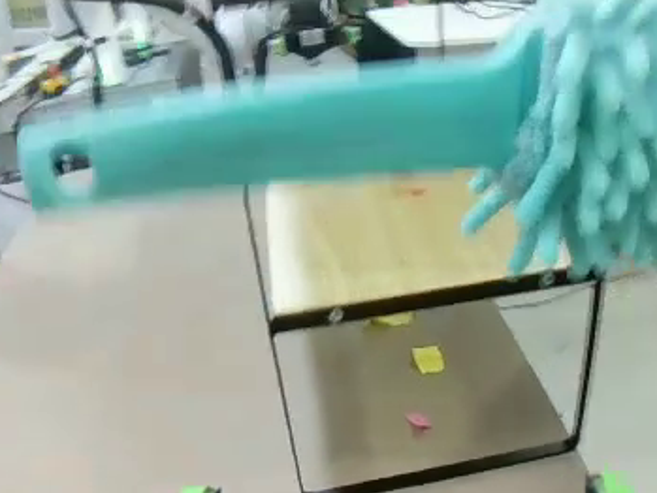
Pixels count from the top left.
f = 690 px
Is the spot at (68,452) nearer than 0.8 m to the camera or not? Yes.
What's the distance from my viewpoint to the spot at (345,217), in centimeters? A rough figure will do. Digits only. 48
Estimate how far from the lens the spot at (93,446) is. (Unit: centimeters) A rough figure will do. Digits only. 55
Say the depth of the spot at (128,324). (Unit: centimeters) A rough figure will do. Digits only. 72
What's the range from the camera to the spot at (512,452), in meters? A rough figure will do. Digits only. 0.46
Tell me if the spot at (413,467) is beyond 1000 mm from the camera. No.
